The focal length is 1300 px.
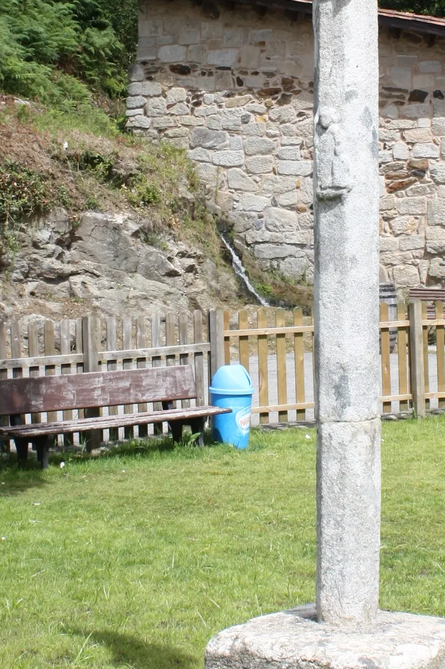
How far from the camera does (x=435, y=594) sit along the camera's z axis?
20.9 feet

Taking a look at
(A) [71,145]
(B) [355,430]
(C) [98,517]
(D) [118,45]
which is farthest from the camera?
(D) [118,45]

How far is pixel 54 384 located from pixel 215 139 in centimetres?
915

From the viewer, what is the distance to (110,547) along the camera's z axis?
764cm

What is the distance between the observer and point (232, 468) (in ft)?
33.7

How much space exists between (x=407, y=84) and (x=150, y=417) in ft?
30.0

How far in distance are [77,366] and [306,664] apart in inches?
278

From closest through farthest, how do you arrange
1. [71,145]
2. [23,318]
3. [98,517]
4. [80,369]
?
[98,517] < [80,369] < [23,318] < [71,145]

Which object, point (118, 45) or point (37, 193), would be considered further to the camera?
point (118, 45)

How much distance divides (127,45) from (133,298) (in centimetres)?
617

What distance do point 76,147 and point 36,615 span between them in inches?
410

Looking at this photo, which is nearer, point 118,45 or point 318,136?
point 318,136

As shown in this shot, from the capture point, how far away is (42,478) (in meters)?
10.1

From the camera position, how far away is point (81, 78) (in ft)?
64.5

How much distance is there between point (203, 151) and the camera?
18.9m

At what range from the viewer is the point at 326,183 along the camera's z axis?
4284 mm

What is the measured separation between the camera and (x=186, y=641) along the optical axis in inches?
229

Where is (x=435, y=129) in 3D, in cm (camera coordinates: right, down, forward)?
(305, -292, 1833)

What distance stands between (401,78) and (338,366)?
14668 millimetres

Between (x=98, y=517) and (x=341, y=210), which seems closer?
(x=341, y=210)

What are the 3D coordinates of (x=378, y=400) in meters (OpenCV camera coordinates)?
(0.51, 0.21, 4.31)

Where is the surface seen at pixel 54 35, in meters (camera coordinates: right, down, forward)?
(-2.53, -4.47, 19.26)

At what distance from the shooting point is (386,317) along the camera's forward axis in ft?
41.7
